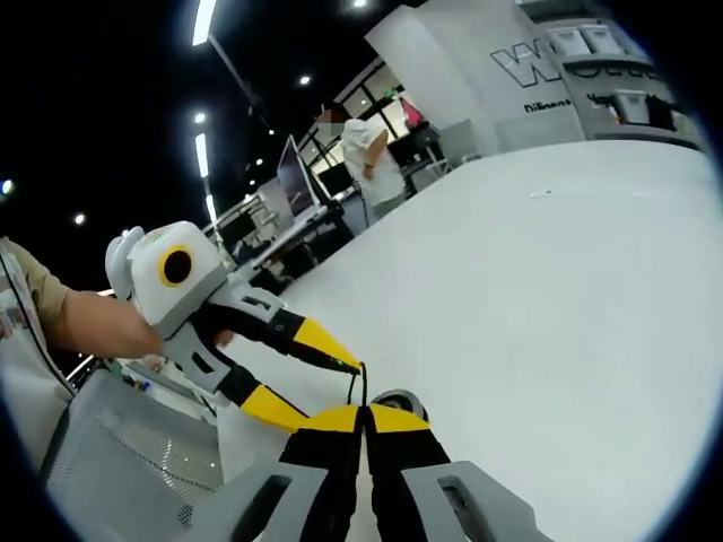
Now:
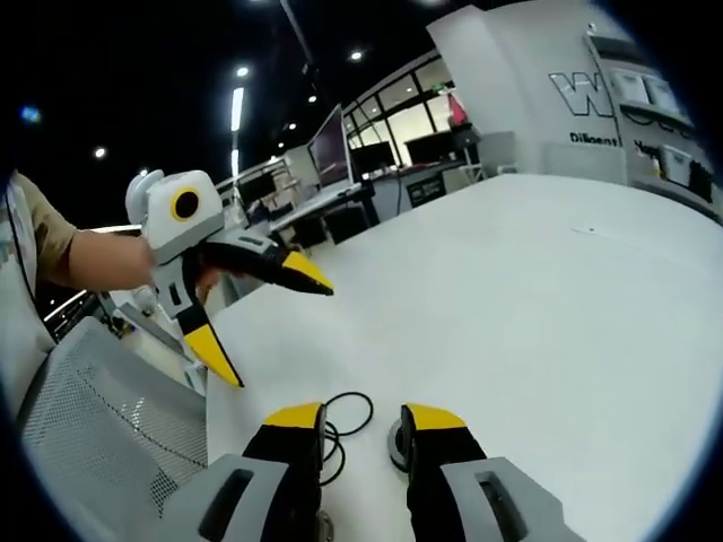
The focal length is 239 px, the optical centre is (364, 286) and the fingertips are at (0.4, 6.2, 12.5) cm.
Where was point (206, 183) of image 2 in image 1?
[195, 236]
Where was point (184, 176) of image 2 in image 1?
[168, 232]
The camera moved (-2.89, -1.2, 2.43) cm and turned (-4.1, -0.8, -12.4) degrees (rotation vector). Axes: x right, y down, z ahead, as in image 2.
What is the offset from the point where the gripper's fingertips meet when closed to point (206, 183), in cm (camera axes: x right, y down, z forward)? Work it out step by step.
Same point in image 1: (195, 236)
Lens distortion: too large to triangulate
Depth: about 15.7 cm
Right of the camera: about -13.5 cm
Down from the camera: about -8.8 cm
Offset = (right, down, depth) - fingertips = (-13.5, -8.8, 15.7) - (0.4, 6.2, 12.5) = (-13.9, -15.0, 3.2) cm
Between the fingers? no
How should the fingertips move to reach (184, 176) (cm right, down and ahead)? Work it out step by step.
Same point in image 1: (168, 232)
Lens distortion: too large to triangulate
Depth: about 13.9 cm
Right of the camera: about -14.7 cm
Down from the camera: about -9.0 cm
Offset = (right, down, depth) - fingertips = (-14.7, -9.0, 13.9) - (0.4, 6.2, 12.5) = (-15.1, -15.2, 1.4) cm
Between the fingers? no
